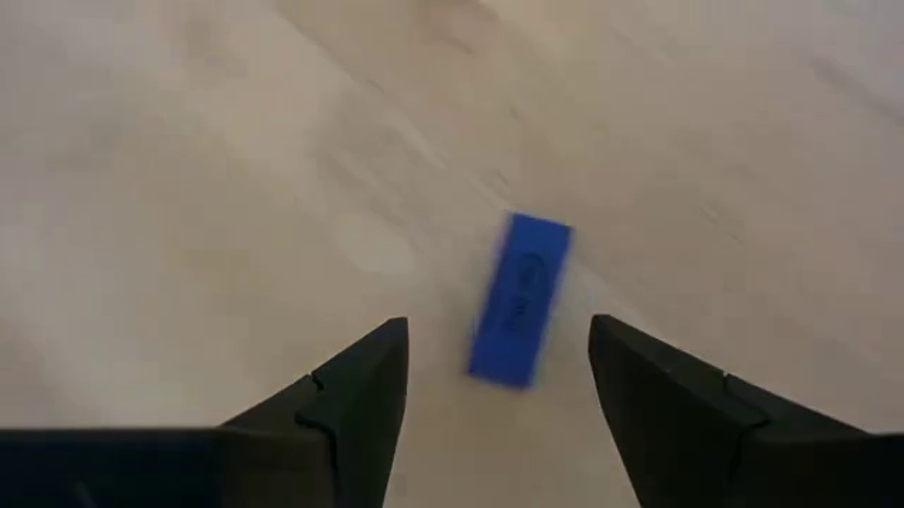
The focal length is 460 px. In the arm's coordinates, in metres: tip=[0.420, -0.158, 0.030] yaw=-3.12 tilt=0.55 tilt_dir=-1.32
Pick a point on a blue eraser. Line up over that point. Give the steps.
Blue eraser: at (519, 298)
Going straight down, the gripper lands at: (502, 334)
Error right in the picture ≈ 0.005 m
Error up in the picture ≈ 0.012 m
Picture right, in the arm's axes = (cos(yaw), sin(yaw)) = (cos(-3.12), sin(-3.12)) = (-1.000, -0.022)
Picture up, in the arm's axes = (-sin(yaw), cos(yaw)) = (0.022, -1.000)
Move = error right × picture right + error up × picture up = 0.005 × (-1.000, -0.022) + 0.012 × (0.022, -1.000) = (-0.005, -0.012) m
Goal = tip + move = (0.420, -0.158) + (-0.005, -0.012) = (0.415, -0.170) m
Distance to move = √((-0.005)² + (-0.012)²) = 0.013 m
Lined up already (within 0.02 m)? 0.013 < 0.02, so yes
